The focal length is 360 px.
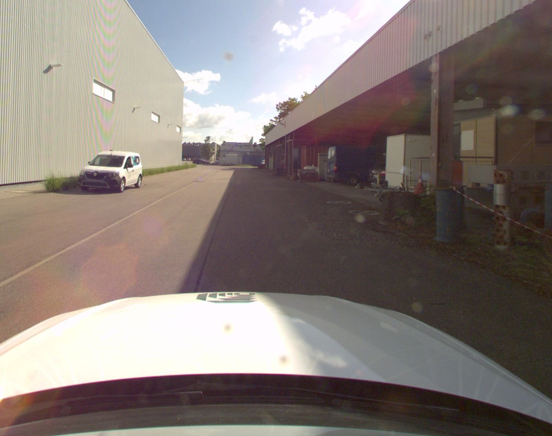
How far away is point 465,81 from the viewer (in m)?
16.2

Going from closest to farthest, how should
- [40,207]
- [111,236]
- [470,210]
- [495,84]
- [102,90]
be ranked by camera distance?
[111,236], [470,210], [40,207], [495,84], [102,90]

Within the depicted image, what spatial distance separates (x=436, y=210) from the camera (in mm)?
7252

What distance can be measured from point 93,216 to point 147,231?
2.62 meters

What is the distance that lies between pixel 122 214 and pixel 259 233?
4.55 metres

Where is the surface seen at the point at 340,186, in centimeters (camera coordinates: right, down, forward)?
(351, -190, 2144)

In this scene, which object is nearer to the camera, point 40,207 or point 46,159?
point 40,207

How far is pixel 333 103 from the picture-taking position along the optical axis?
16.9 metres

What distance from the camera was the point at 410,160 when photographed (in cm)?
1229

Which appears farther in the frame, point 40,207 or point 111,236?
point 40,207

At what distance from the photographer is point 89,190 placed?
1459cm

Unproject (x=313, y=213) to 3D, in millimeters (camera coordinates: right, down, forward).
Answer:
(947, -167, 10491)

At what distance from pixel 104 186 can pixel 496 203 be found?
13.0 m

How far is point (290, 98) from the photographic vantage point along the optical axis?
68800 millimetres

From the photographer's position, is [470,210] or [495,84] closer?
[470,210]

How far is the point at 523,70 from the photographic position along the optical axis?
1466cm

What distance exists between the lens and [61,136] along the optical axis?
695 inches

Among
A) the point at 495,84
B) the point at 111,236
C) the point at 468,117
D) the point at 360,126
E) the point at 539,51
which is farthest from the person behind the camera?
the point at 360,126

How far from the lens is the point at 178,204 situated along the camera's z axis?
39.4 feet

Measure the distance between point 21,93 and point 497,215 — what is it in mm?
17377

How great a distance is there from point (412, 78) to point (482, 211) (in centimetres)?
966

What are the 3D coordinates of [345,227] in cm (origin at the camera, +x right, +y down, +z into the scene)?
(145, 16, 834)

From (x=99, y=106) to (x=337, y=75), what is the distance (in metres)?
16.4
